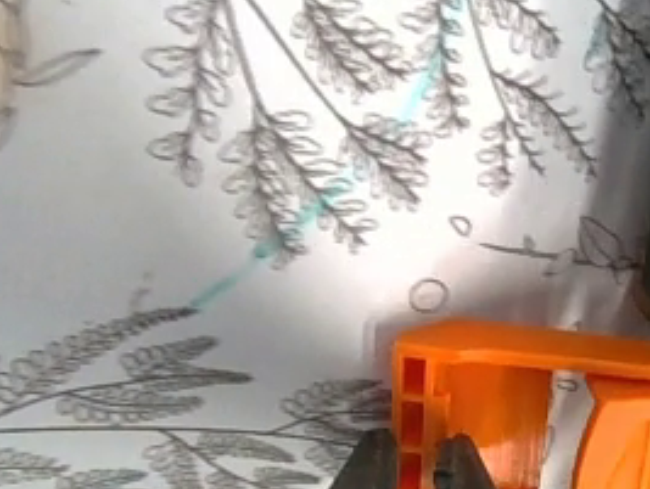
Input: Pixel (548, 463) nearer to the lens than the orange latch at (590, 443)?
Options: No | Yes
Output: No
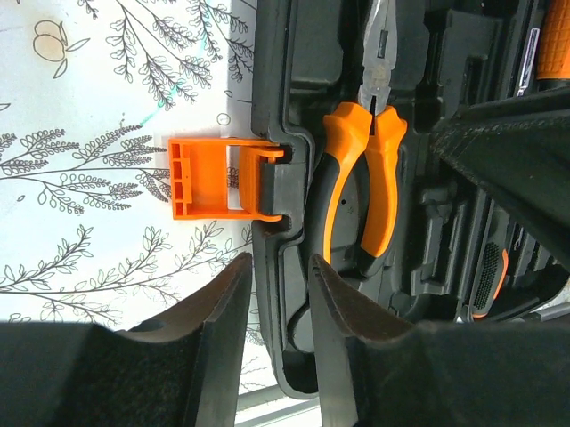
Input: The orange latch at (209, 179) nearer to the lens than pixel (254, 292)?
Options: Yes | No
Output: Yes
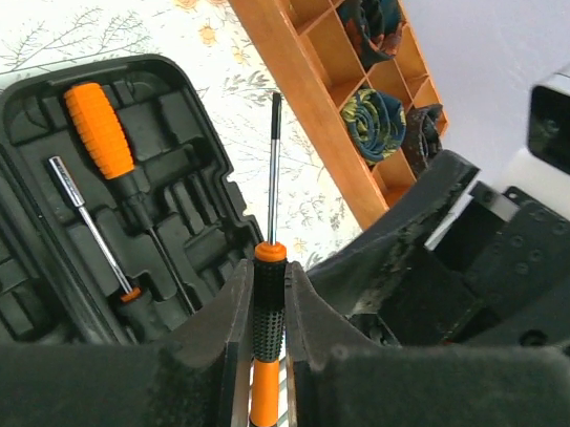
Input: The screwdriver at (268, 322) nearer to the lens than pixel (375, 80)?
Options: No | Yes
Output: Yes
